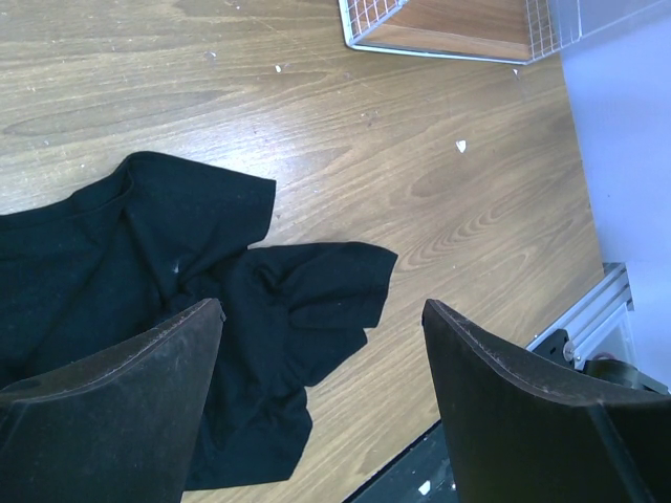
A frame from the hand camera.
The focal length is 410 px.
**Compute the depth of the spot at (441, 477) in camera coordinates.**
Close to 47.4 centimetres.

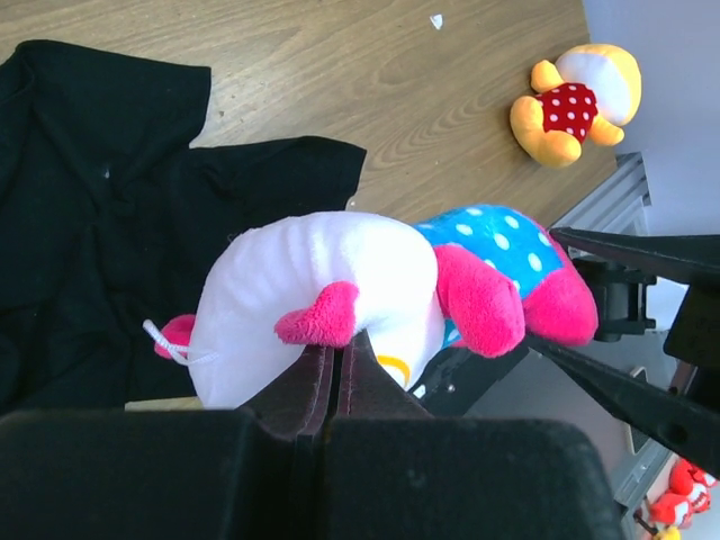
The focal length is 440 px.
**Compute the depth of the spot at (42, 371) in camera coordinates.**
Close to 27.5 centimetres.

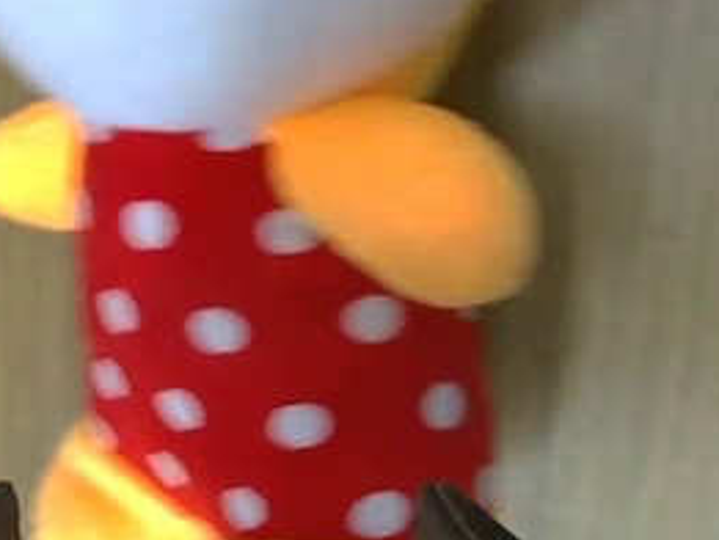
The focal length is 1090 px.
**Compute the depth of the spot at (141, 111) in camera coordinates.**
Close to 16.2 centimetres.

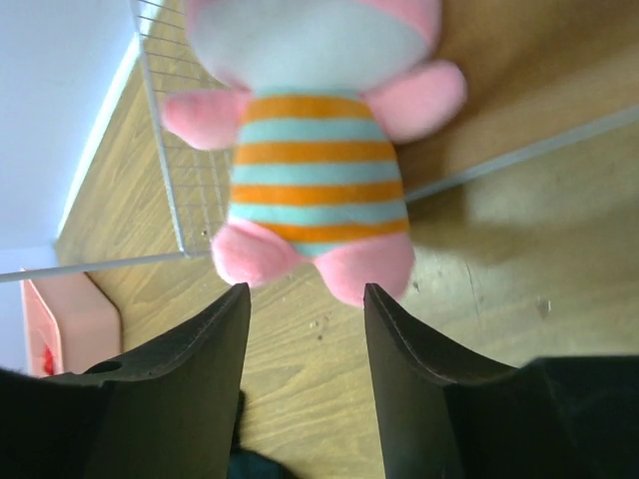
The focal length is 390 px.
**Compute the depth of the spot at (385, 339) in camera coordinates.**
Close to 10.2 centimetres.

